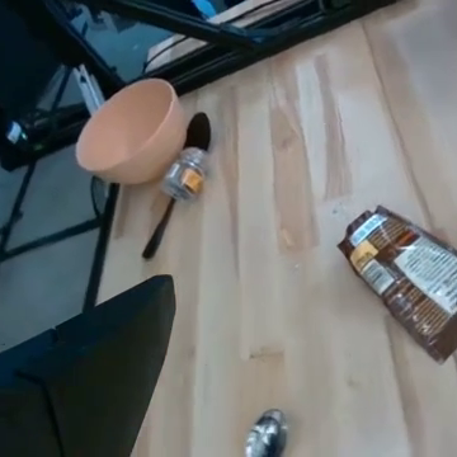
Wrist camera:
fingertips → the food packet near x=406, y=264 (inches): 9.3
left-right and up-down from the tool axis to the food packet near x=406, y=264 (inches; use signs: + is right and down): [3.3, 3.5]
